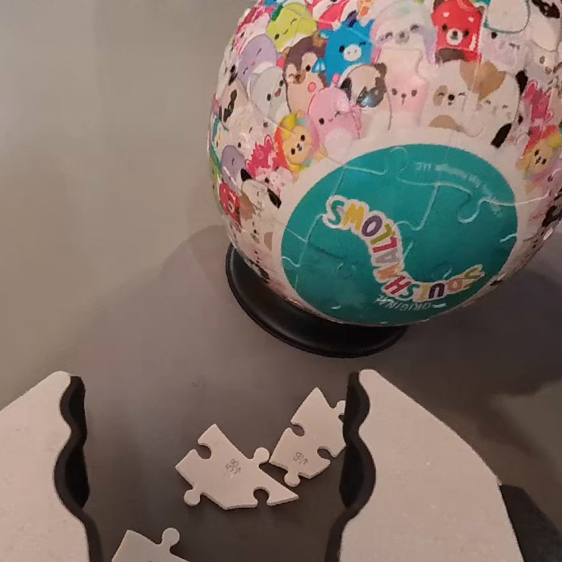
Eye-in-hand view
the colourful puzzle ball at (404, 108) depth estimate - 15.6 cm
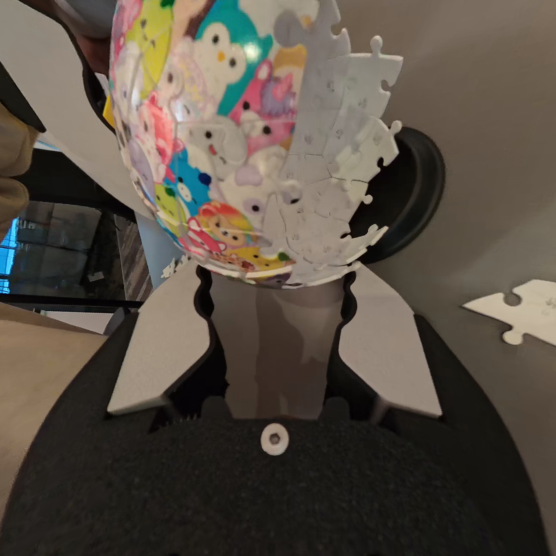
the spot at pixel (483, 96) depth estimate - 11.9 cm
